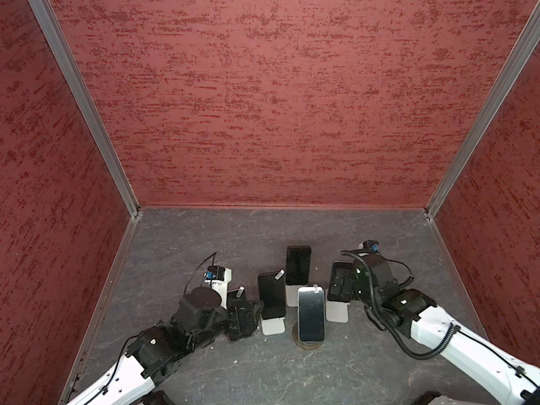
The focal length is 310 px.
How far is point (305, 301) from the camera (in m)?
0.852
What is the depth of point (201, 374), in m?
0.843
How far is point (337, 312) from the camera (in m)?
0.946
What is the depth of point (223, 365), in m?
0.855
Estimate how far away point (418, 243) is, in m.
1.134
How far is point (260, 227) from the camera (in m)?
1.182
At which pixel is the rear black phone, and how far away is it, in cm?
(297, 257), 107.3 cm
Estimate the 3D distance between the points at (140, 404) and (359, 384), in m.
0.540
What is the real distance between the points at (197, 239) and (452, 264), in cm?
93.8
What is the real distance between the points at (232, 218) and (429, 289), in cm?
73.1
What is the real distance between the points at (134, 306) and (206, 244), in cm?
31.2
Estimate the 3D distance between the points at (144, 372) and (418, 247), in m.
0.977
